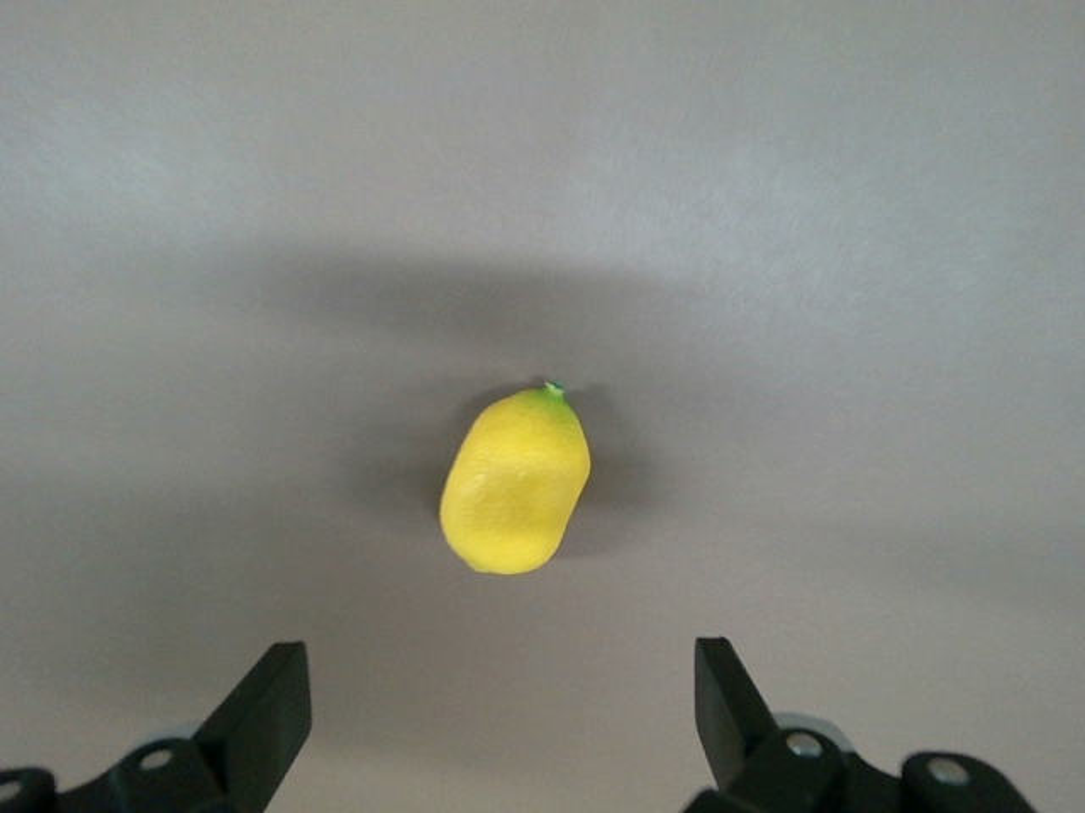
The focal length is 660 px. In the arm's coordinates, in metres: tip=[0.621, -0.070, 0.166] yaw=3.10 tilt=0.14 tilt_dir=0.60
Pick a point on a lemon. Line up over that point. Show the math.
Lemon: at (521, 466)
Where the gripper would land: (550, 495)
Error right in the picture ≈ -0.012 m
Error up in the picture ≈ 0.013 m
Picture right, in the arm's axes = (cos(yaw), sin(yaw)) = (cos(3.10), sin(3.10)) = (-0.999, 0.042)
Picture up, in the arm's axes = (-sin(yaw), cos(yaw)) = (-0.042, -0.999)
Move = error right * picture right + error up * picture up = -0.012 * (-0.999, 0.042) + 0.013 * (-0.042, -0.999) = (0.011, -0.013) m
Goal = tip + move = (0.621, -0.070) + (0.011, -0.013) = (0.632, -0.083) m
Length of the move = sqrt(0.011^2 + (-0.013)^2) = 0.017 m
Lined up already (within 0.02 m)? 0.017 < 0.02, so yes
